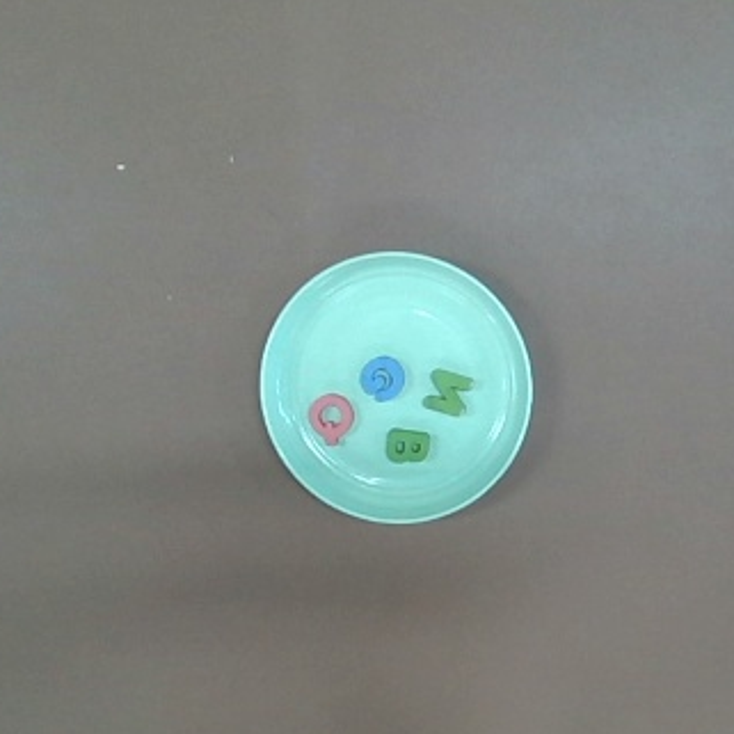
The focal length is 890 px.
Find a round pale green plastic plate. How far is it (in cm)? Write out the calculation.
Pixel: (394, 332)
Endpoints: (261, 387), (531, 387)
Apparent size = 531 - 261 = 270 px
Real size ~ 19.7 cm
Depth = focal length * real size / apparent size = 890 * 19.7 / 270 = 64.9 cm
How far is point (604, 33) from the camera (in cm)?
61.4
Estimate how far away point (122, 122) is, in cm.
63.5
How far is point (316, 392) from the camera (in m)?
0.666
